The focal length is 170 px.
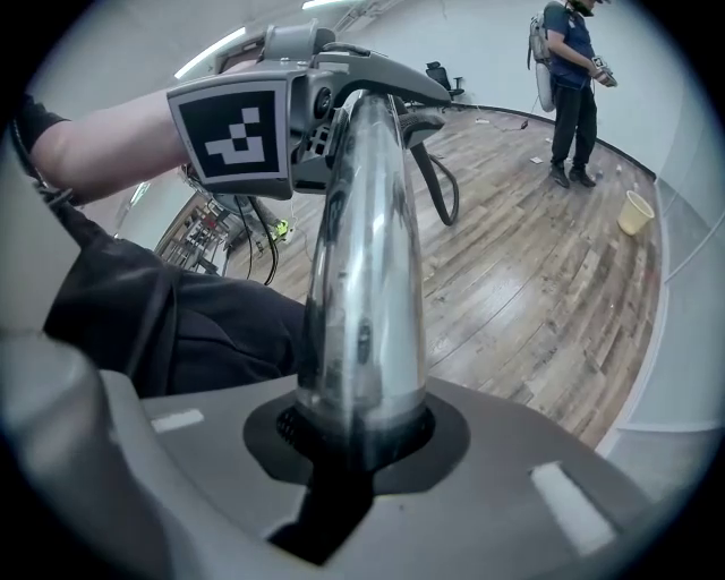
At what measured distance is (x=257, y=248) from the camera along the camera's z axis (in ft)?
6.524

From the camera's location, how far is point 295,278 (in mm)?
1376

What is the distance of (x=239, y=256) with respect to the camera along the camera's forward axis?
7.125ft

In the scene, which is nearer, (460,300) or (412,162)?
(460,300)

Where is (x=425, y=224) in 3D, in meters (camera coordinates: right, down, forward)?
(0.459, -0.422, 1.137)

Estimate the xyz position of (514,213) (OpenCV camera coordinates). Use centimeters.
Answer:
(105.3, -48.4, 88.7)

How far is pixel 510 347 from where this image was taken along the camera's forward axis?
0.593m

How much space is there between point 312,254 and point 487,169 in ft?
5.884

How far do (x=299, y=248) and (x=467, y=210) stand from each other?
145.3 cm

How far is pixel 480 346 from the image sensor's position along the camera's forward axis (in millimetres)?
655

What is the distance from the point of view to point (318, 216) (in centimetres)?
175.1

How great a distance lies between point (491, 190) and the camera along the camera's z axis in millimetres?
1057

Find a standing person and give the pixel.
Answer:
(571, 85)

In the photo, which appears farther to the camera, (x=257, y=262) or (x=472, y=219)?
(x=257, y=262)

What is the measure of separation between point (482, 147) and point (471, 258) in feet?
5.423

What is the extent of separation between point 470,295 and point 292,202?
251.5 cm

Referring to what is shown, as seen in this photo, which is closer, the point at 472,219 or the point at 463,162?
the point at 472,219

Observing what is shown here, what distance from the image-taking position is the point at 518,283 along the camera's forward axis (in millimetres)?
701
